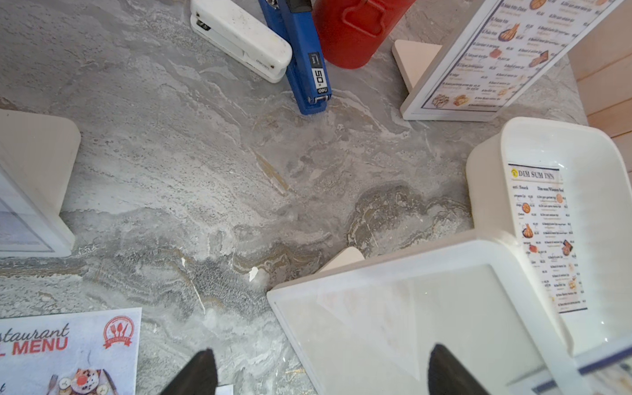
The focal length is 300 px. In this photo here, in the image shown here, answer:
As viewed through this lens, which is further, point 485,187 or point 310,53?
point 485,187

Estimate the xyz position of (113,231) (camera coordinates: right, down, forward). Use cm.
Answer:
(-16.7, 2.6, 25.3)

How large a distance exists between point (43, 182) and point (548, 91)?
67.4cm

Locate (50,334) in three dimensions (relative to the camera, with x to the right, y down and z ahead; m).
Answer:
(-0.194, 0.093, 0.227)

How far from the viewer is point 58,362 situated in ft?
0.740

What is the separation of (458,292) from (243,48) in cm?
27.7

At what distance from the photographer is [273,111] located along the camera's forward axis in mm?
320

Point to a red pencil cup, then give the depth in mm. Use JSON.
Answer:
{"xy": [357, 18], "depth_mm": 290}

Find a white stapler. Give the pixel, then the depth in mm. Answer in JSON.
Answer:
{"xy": [239, 32], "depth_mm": 283}

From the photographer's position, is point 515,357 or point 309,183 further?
point 309,183

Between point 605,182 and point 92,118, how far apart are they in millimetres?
622

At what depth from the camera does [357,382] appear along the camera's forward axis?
20.3 centimetres

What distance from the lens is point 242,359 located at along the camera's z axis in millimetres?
267

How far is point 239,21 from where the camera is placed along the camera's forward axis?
0.284m

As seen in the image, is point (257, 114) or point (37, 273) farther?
point (257, 114)

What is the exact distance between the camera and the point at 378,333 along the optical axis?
16.5cm

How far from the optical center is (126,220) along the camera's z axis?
25.7 cm

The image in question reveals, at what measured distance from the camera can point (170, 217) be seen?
10.56 inches

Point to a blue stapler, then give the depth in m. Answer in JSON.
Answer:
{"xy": [302, 39], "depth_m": 0.297}

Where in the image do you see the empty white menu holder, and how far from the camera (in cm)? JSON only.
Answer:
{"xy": [412, 331], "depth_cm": 14.6}

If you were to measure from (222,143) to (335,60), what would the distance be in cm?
16.3
